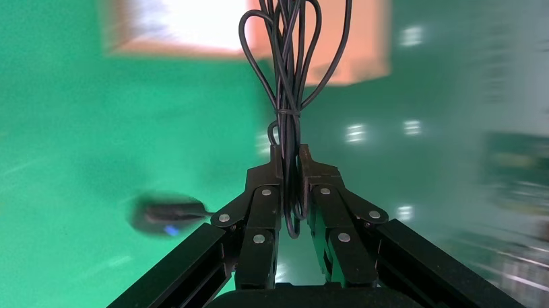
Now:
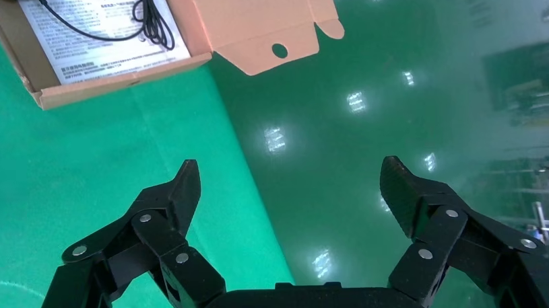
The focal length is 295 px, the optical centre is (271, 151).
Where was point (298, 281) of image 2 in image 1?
hidden
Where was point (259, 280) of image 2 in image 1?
hidden
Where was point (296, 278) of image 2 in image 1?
hidden
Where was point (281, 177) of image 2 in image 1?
hidden
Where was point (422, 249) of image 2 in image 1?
on the gripper
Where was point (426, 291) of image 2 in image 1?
on the gripper
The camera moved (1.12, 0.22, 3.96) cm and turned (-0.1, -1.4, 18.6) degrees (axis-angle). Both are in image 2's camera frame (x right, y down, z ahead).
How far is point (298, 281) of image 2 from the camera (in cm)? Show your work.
Same point in image 1: hidden, so can't triangulate
Estimated depth: about 45.2 cm
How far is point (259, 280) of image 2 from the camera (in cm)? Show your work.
Same point in image 1: hidden, so can't triangulate
Estimated depth: about 40.8 cm
